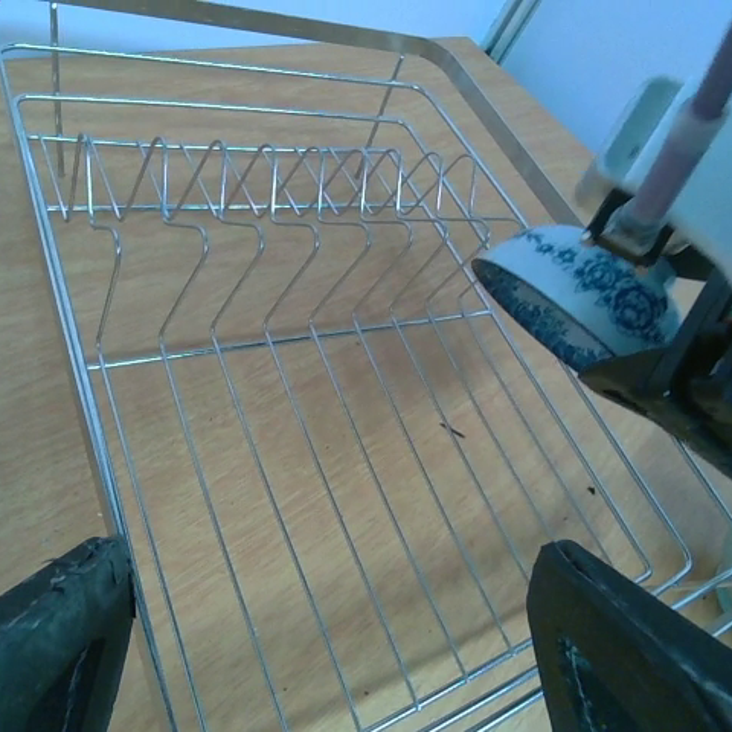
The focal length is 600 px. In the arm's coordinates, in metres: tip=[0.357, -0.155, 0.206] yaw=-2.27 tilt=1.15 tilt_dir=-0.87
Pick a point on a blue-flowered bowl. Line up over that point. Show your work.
Blue-flowered bowl: at (580, 298)
Going straight down, the gripper lands at: (158, 724)
Offset right in the picture: about 0.125 m
Offset up in the picture: about 0.143 m
Picture right, in the arm's axes = (cos(yaw), sin(yaw)) = (cos(-2.27), sin(-2.27)) = (-0.644, -0.765)
Picture up, in the arm's axes = (-sin(yaw), cos(yaw)) = (0.765, -0.644)
Move = offset right * picture right + offset up * picture up = 0.125 * (-0.644, -0.765) + 0.143 * (0.765, -0.644) = (0.029, -0.188) m
New position = tip + move = (0.357, -0.155) + (0.029, -0.188) = (0.386, -0.343) m
Distance to move = sqrt(0.029^2 + (-0.188)^2) = 0.190 m
Lined up before moving (within 0.02 m)? 0.190 >= 0.02, so no
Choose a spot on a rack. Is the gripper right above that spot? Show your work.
Rack: at (342, 458)
Going straight down, the gripper lands at: (158, 724)
Offset right in the picture: about 0.079 m
Offset up in the picture: about 0.138 m
Picture right, in the arm's axes = (cos(yaw), sin(yaw)) = (cos(-2.27), sin(-2.27)) = (-0.644, -0.765)
Picture up, in the arm's axes = (-sin(yaw), cos(yaw)) = (0.765, -0.644)
Move = offset right * picture right + offset up * picture up = 0.079 * (-0.644, -0.765) + 0.138 * (0.765, -0.644) = (0.055, -0.149) m
New position = tip + move = (0.357, -0.155) + (0.055, -0.149) = (0.412, -0.304) m
Distance to move = sqrt(0.055^2 + (-0.149)^2) = 0.159 m
Lined up (within 0.02 m)? 0.159 >= 0.02, so no
